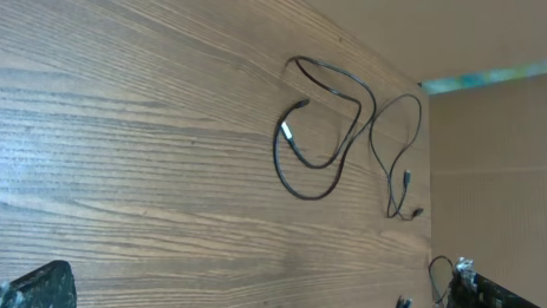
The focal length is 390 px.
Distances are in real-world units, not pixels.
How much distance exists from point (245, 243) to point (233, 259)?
0.03m

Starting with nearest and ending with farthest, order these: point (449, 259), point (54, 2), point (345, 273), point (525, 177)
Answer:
point (54, 2) < point (345, 273) < point (525, 177) < point (449, 259)

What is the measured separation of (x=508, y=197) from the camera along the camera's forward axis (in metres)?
0.86

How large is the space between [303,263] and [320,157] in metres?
0.18

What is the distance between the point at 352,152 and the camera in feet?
2.39

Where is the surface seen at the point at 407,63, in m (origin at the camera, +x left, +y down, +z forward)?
(-0.301, -0.206, 0.868)

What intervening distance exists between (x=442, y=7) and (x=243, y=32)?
359mm

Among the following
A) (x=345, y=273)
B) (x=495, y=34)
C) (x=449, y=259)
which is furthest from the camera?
(x=449, y=259)

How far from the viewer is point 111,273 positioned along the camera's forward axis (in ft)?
1.25

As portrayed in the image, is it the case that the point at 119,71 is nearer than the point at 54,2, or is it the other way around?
the point at 54,2

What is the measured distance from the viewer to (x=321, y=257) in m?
0.63

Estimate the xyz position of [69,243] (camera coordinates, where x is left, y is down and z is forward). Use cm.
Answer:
(19.2, 8.4, 35.6)

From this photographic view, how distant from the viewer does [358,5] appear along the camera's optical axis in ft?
2.19

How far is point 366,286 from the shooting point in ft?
2.36

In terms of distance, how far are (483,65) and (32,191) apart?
0.89 meters

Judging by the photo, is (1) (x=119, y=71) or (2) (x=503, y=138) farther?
(2) (x=503, y=138)

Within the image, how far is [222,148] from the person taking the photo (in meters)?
0.50

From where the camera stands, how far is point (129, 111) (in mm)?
412

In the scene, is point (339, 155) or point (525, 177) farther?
point (525, 177)

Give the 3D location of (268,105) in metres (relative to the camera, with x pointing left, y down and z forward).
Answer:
(0.007, -0.072, 0.573)

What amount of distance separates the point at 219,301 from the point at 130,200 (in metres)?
0.17

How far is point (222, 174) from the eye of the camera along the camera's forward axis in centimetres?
49.7

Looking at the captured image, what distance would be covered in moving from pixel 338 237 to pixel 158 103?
0.39 m
